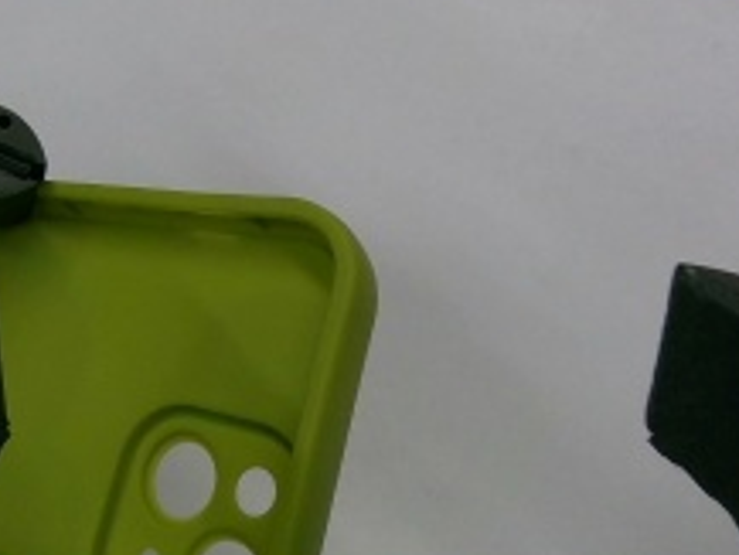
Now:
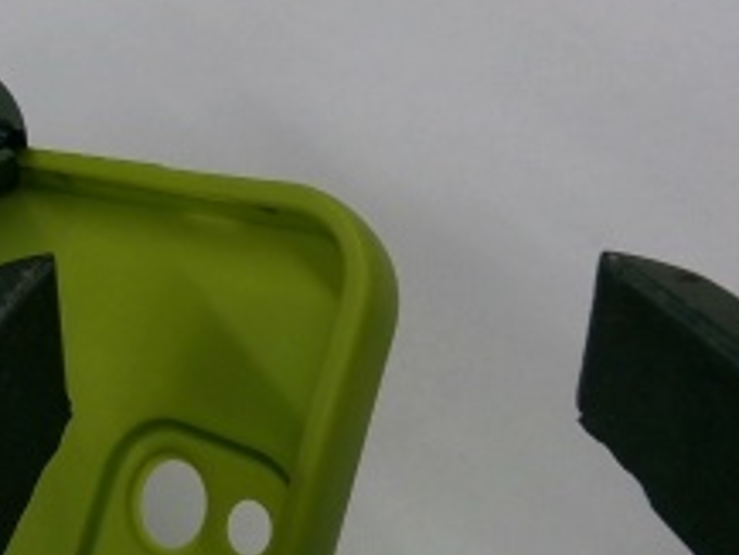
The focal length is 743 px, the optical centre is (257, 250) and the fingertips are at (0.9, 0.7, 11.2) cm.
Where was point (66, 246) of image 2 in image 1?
[77, 266]
